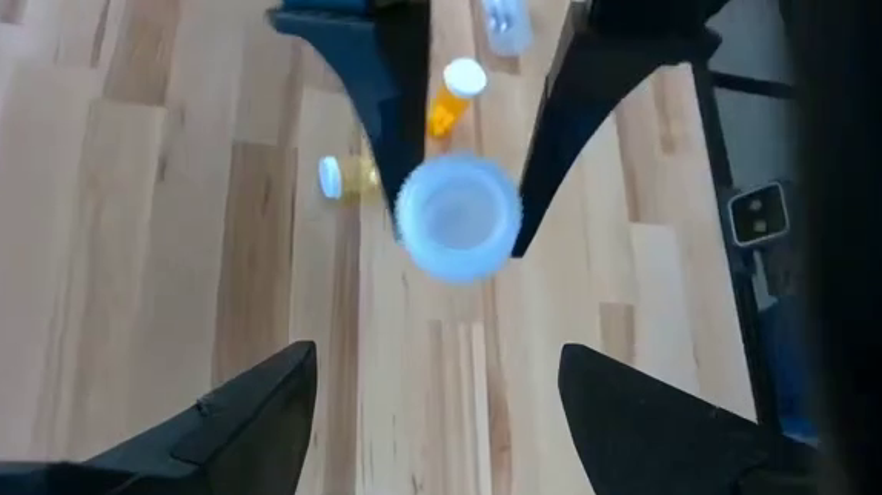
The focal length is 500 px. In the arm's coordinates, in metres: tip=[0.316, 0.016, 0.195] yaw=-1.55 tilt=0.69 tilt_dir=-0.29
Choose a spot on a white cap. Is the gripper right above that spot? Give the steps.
White cap: at (458, 206)
Where the gripper would land: (333, 412)
Gap right in the image ≈ 0.005 m
Gap up in the image ≈ 0.040 m
Image right, in the arm's axes = (cos(yaw), sin(yaw)) = (cos(-1.55), sin(-1.55)) = (0.021, -1.000)
Image up, in the arm's axes = (-sin(yaw), cos(yaw)) = (1.000, 0.021)
Move = gap right × image right + gap up × image up = 0.005 × (0.021, -1.000) + 0.040 × (1.000, 0.021) = (0.040, -0.004) m
Target = tip + move = (0.316, 0.016) + (0.040, -0.004) = (0.356, 0.012) m
Length of the move = √(0.040² + (-0.004)²) = 0.040 m
Lined up (within 0.02 m)? 0.040 ≥ 0.02, so no
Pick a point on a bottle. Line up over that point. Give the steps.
Bottle: at (466, 79)
Where the gripper would land: (333, 412)
Gap right in the image ≈ 0.069 m
Gap up in the image ≈ 0.208 m
Image right, in the arm's axes = (cos(yaw), sin(yaw)) = (cos(-1.55), sin(-1.55)) = (0.021, -1.000)
Image up, in the arm's axes = (-sin(yaw), cos(yaw)) = (1.000, 0.021)
Move = gap right × image right + gap up × image up = 0.069 × (0.021, -1.000) + 0.208 × (1.000, 0.021) = (0.209, -0.065) m
Target = tip + move = (0.316, 0.016) + (0.209, -0.065) = (0.525, -0.049) m
Length of the move = √(0.209² + (-0.065)²) = 0.219 m
Lined up to begin with (within 0.02 m)? 0.219 ≥ 0.02, so no
